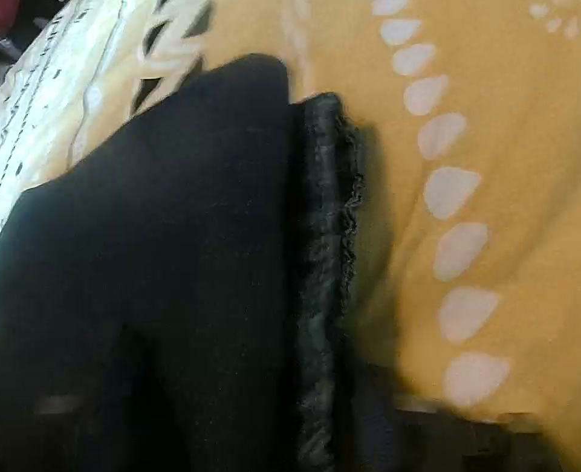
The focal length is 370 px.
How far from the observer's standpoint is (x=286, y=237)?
118 mm

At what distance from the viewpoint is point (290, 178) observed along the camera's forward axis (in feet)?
0.409

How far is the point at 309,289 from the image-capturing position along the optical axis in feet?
0.361

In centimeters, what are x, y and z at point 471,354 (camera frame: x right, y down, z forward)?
(4.9, 3.1, 8.6)

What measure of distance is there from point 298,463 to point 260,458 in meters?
0.011

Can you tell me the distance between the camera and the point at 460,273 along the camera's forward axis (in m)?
0.095

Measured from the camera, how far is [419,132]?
0.116 meters

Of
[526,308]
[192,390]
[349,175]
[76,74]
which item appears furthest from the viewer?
[76,74]

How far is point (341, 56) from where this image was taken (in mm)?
147

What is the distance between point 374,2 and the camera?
0.148 metres

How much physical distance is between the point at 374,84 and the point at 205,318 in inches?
4.15

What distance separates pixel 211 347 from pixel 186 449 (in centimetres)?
3.2

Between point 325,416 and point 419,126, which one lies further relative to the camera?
point 419,126

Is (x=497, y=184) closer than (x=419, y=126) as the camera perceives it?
Yes

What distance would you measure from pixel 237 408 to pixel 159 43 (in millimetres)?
285

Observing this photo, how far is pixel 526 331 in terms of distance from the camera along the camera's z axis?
0.079m

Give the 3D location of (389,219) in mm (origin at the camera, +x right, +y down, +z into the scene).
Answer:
(31, -5, 113)

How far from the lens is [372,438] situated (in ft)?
0.257

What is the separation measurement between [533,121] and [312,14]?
5.01 inches

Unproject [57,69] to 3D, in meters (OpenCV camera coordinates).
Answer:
(-0.373, -0.280, 0.474)

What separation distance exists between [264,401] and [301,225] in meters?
0.055

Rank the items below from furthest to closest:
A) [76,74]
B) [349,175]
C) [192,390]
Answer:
[76,74]
[349,175]
[192,390]

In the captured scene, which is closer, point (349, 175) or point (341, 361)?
point (341, 361)
